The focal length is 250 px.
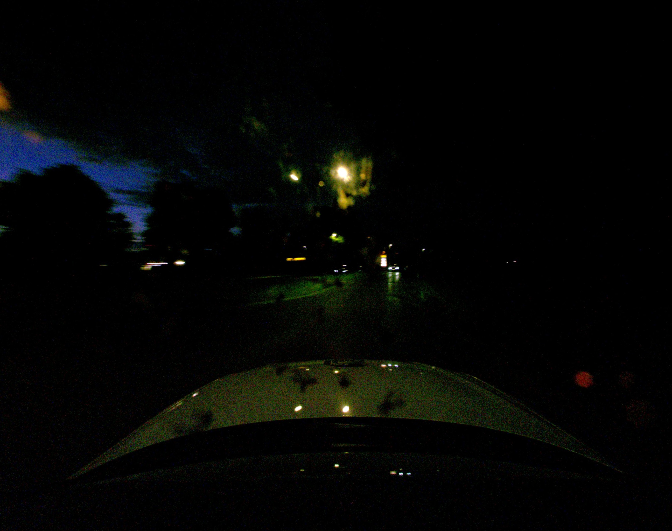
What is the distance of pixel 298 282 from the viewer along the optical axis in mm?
13338

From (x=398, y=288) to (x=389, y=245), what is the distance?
63.4m

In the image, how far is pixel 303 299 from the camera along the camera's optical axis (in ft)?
33.6

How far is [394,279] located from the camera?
2313 centimetres

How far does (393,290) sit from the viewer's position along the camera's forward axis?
14.1 meters

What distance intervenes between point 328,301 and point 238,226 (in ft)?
118

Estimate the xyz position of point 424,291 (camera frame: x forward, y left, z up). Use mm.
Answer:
(10370, -3438, -1108)

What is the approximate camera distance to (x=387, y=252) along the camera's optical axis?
76.6 meters

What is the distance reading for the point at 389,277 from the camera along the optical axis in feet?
87.5

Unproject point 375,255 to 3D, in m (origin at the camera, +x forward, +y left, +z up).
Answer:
(70.36, -9.81, 2.29)

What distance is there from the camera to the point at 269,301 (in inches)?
380

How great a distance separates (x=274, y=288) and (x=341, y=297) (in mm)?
3002

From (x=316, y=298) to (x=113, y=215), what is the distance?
28.0m

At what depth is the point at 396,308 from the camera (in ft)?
28.1

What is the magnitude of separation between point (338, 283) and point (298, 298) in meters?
7.81

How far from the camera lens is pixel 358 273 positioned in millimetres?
26062

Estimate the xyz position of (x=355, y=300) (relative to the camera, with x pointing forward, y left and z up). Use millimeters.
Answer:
(10292, -584, -1473)
